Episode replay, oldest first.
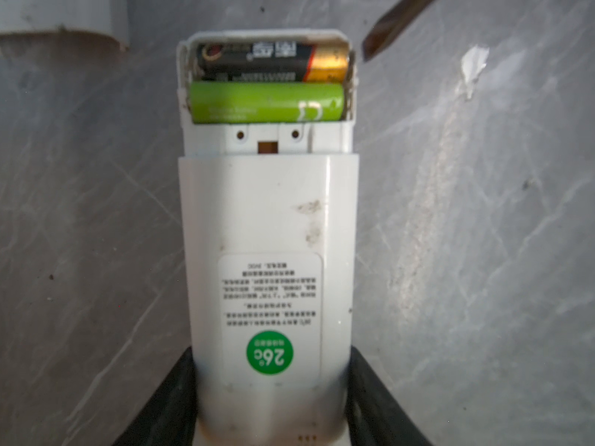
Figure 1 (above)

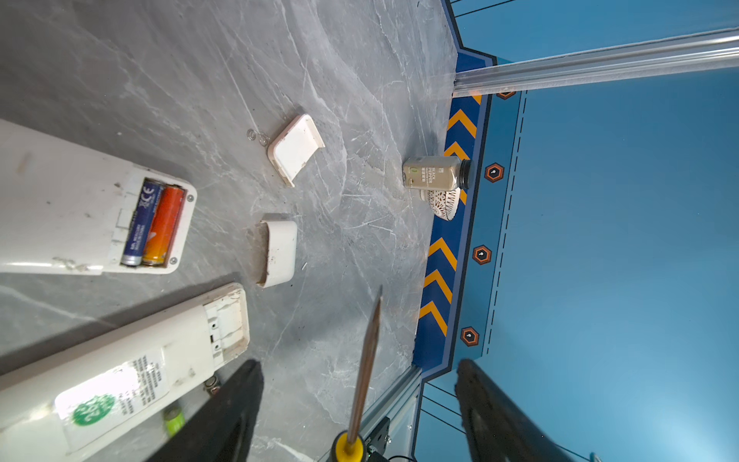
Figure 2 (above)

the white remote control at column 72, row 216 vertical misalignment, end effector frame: 3.9 cm up
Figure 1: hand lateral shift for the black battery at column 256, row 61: 0.3 cm to the left
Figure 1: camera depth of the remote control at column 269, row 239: 7.5 cm
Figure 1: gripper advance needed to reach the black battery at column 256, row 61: 2.1 cm
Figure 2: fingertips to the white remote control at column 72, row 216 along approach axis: 4.6 cm
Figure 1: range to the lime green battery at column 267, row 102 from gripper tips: 8.5 cm
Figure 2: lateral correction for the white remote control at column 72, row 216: 12.8 cm to the left
